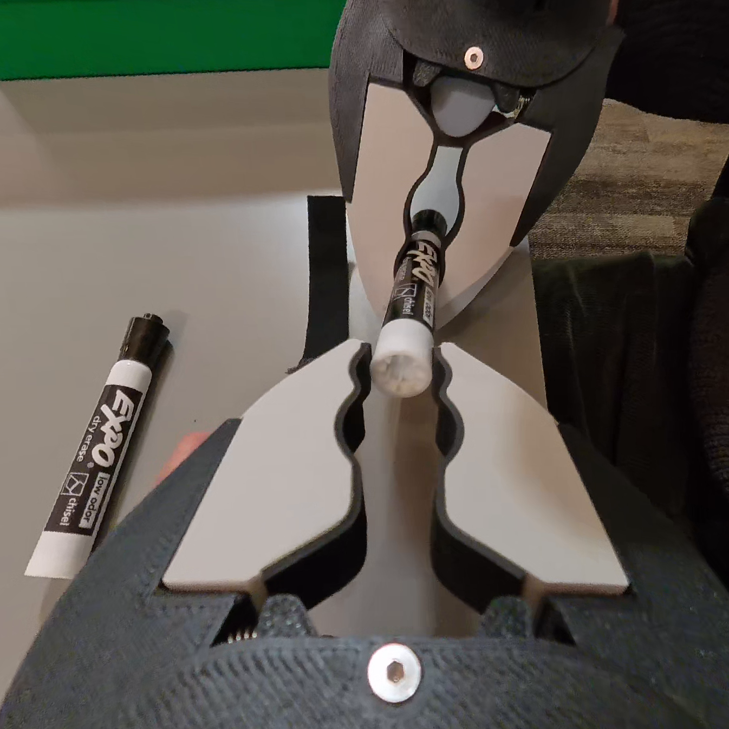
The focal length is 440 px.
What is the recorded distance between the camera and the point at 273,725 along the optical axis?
1.81 inches

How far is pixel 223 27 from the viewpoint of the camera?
0.323 m

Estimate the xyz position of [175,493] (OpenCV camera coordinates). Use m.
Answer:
(-0.033, 0.023, 0.080)

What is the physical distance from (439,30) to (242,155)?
19.9 centimetres

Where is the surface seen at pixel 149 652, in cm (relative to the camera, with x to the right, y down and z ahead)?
(-2.7, 3.7, 5.7)

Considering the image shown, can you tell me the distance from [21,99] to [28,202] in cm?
11.4

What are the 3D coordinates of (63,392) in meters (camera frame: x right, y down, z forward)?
(-0.148, 0.015, 0.232)

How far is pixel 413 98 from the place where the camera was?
153 mm

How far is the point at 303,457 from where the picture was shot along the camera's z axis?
0.086 metres

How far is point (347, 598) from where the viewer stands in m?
0.174

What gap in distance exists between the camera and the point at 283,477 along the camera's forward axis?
0.082 meters

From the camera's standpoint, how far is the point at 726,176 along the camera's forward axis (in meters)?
0.344

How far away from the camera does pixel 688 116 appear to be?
0.238 metres

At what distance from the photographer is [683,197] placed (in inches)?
46.56
